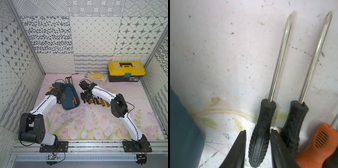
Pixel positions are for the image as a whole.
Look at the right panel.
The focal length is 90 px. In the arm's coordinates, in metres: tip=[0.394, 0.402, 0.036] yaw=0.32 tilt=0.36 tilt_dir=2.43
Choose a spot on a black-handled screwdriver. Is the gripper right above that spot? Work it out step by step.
Black-handled screwdriver: at (266, 110)
Going straight down, the gripper lands at: (257, 135)
Offset right in the image ≈ 0.008 m
Offset up in the image ≈ 0.026 m
Image right, in the arm's axes = (cos(yaw), sin(yaw)) = (cos(0.32), sin(0.32)) = (0.949, 0.315)
Image up, in the arm's axes = (-sin(yaw), cos(yaw)) = (-0.315, 0.949)
Move = offset right * image right + offset up * image up = 0.008 * (0.949, 0.315) + 0.026 * (-0.315, 0.949) = (-0.001, 0.027) m
New position = tip + move = (0.394, 0.402) + (-0.001, 0.027) = (0.393, 0.429) m
Distance to move = sqrt((-0.001)^2 + 0.027^2) = 0.027 m
Lined up (within 0.02 m)? 0.027 >= 0.02, so no
